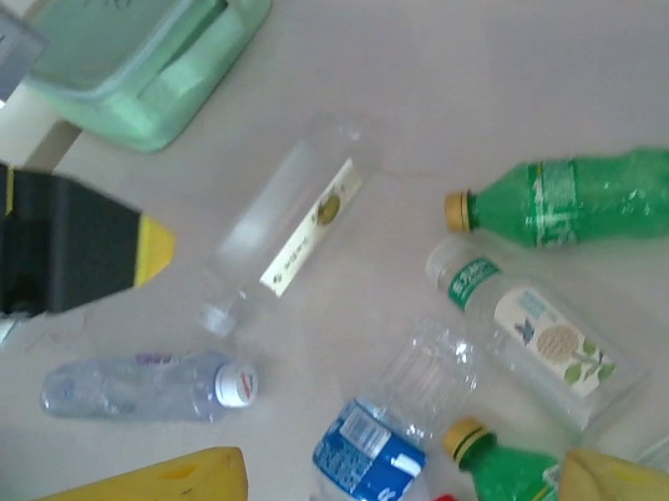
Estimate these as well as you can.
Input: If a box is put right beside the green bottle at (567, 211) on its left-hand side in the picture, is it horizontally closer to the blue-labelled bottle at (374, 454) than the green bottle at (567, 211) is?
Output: yes
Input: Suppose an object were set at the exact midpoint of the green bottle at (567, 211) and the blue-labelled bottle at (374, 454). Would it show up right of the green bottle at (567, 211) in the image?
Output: no
